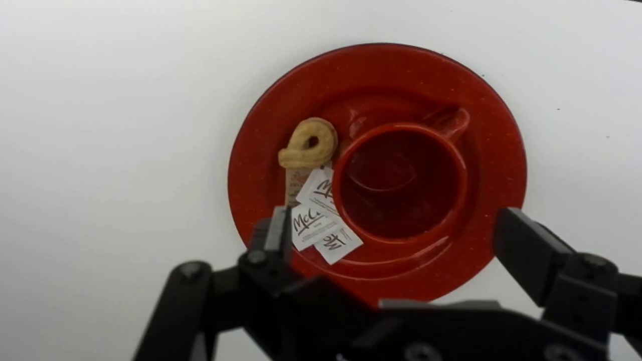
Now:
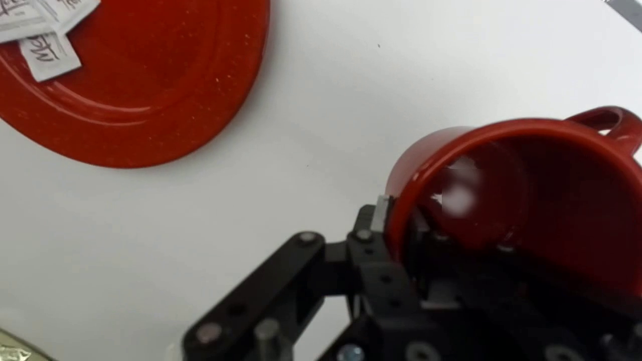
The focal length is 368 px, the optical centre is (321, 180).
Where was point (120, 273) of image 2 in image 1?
out of view
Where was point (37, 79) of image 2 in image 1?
[330, 263]
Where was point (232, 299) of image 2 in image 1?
on the gripper
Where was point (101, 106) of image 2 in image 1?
[381, 263]
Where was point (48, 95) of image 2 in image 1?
[341, 272]
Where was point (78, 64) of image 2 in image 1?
[360, 243]
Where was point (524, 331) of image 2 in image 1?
on the gripper
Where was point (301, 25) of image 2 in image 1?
[534, 150]
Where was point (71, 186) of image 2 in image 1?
hidden
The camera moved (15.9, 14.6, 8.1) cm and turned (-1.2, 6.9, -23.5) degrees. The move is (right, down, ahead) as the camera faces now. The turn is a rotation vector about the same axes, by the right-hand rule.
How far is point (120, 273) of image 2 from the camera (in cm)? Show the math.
Match in image 1: out of view, so can't triangulate
Depth: about 37.3 cm
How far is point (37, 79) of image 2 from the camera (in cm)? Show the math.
Match in image 1: (330, 263)
Lens distortion: small
Without the rotation = (330, 263) rotated by (1.2, -6.9, 23.5) degrees = (254, 244)
Disparity in x = 254 - 37 = 217 px
Pixels from centre = 254 - 321 = -67 px
Depth = (focal length * move right - pixels from centre * move ahead) / disparity = (368 * 15.9 - (-67) * 8.1) / 217 = (5851.2 - (-542.7)) / 217 = 6393.9 / 217 = 29.5 cm
